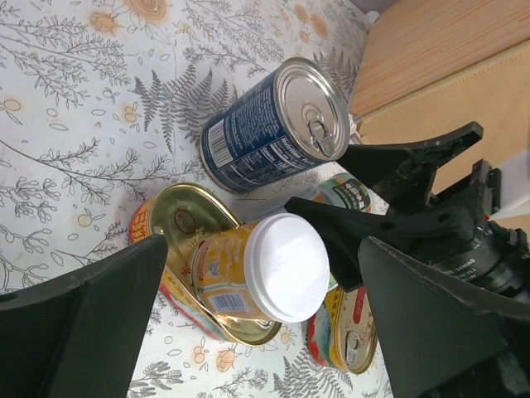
Query: Under 7 inches from my fingertips to the large blue-labelled can at (287, 128)?
1: No
2: Yes
Result: 2
Query: How far away along the pointing direction is the white lid at (286, 254) from the gripper fingertips?
Result: 0.7 inches
Query: The small pale-lidded yellow can at (262, 269): nearer than 0.6 inches to the end effector's fingertips?
1: No
2: Yes
Result: 1
Query: lateral delta fingertips to the gold oval tin at (185, 213)
1: left 2.2 inches
2: right 2.2 inches
Result: 1
Query: What direction, left or right, puts the gripper in line with the white lid at (286, 254)?
1: left
2: right
Result: 2
